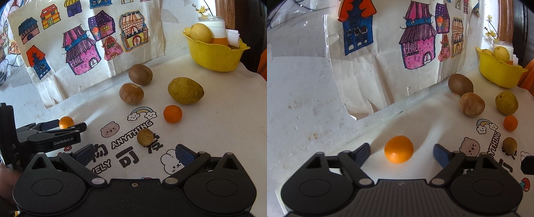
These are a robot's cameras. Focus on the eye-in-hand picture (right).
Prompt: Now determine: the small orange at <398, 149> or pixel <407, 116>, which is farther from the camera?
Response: Pixel <407, 116>

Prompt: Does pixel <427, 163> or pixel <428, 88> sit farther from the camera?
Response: Pixel <428, 88>

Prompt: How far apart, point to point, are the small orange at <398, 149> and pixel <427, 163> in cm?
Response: Around 5 cm

